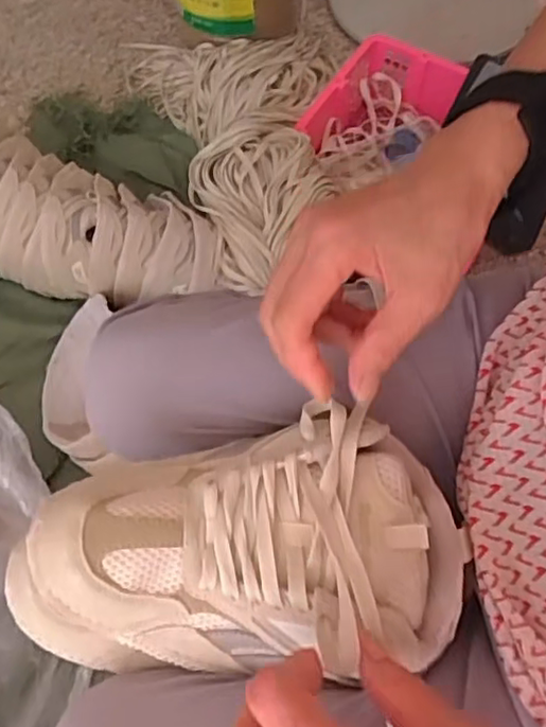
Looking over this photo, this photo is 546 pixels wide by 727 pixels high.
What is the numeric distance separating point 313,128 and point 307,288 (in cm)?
74.5

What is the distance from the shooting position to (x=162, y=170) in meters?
0.97

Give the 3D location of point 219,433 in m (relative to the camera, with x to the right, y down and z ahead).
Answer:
(-0.032, 0.040, 0.403)

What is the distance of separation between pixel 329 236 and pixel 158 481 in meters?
0.16

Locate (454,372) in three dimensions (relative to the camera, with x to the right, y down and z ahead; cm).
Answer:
(11.5, 0.4, 43.0)

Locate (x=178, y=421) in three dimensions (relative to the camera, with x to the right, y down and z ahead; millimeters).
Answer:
(-57, 32, 398)

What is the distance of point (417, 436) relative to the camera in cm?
43.8

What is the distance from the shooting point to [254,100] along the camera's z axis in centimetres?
99.7

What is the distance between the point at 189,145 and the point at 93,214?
28.4 centimetres

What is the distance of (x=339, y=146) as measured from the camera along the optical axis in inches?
40.45

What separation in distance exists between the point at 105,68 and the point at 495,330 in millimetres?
941

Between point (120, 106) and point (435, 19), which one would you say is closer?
point (120, 106)

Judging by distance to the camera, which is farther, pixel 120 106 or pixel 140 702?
pixel 120 106

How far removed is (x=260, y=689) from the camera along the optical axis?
10.41 inches

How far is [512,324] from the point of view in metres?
0.41

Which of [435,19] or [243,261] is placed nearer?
[243,261]

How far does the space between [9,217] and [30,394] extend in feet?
0.73

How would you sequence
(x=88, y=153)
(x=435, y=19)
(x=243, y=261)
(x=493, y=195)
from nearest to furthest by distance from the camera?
(x=493, y=195)
(x=243, y=261)
(x=88, y=153)
(x=435, y=19)

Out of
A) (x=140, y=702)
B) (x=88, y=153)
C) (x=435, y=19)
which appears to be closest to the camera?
(x=140, y=702)

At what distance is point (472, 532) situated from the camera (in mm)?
365

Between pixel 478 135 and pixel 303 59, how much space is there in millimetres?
879

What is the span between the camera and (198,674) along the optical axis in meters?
0.37

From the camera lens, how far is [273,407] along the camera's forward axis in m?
0.40
